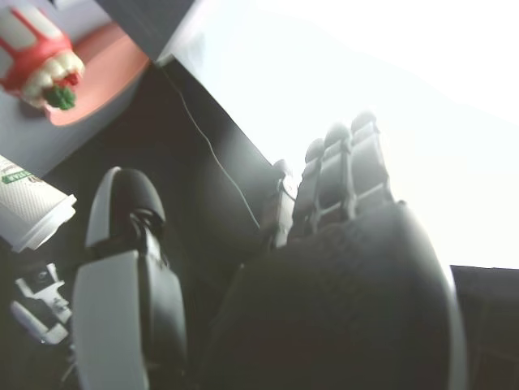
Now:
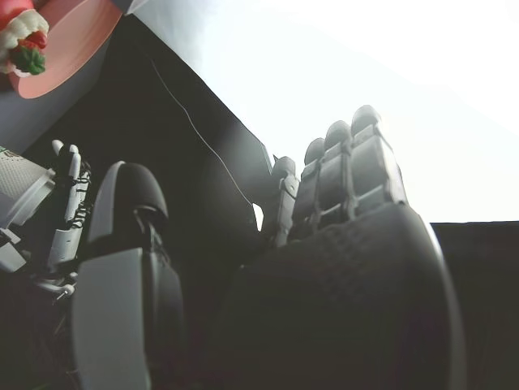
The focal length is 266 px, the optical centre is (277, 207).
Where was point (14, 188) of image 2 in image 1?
[32, 213]
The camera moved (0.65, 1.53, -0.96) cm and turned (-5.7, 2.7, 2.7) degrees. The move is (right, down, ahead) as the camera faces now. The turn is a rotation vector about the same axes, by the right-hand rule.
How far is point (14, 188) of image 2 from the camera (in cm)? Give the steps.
Match in image 1: (32, 213)
Lens distortion: too large to triangulate
Estimated depth ≈ 31.1 cm
